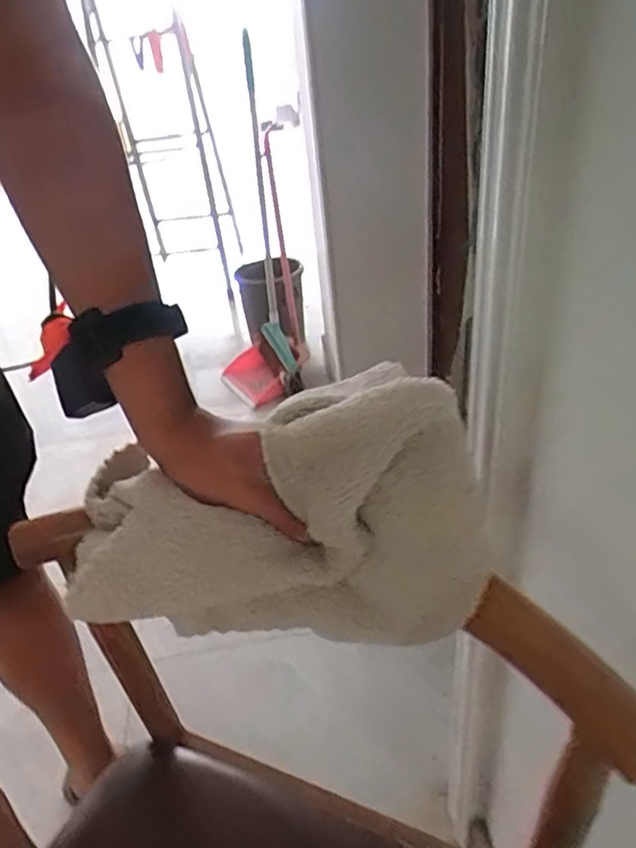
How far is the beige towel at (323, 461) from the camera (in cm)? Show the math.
Edge pixels: (85, 494), (481, 510)
True size ≈ 21.2 cm
Size in the image = √((481 − 85)² + (510 − 494)²) = 396 px
Focal length ≈ 600 px
Depth = focal length × true size / size in the image = 600 × 21.2 / 396 = 32.1 cm
